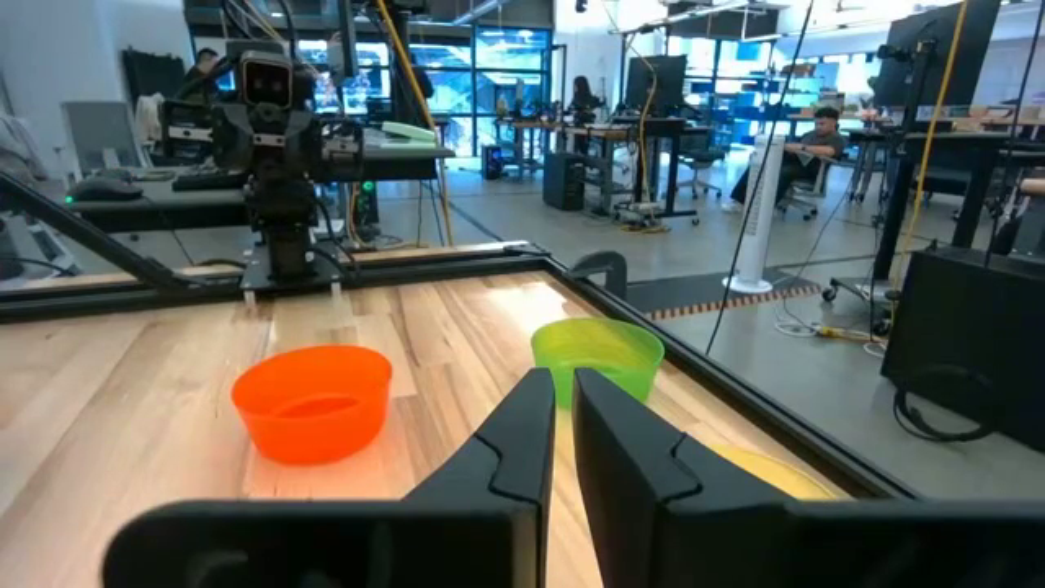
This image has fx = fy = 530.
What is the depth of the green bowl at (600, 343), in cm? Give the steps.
Physical size ≈ 11.4 cm
Opposite edges: (536, 365), (661, 357)
Size in the image = √((661 − 536)² + (365 − 357)²) = 125 px
Depth = focal length × physical size ÷ size in the image = 530 × 11.4 ÷ 125 = 48.3 cm
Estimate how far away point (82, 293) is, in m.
0.651
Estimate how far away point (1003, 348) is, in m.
1.763
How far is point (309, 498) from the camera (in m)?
0.349
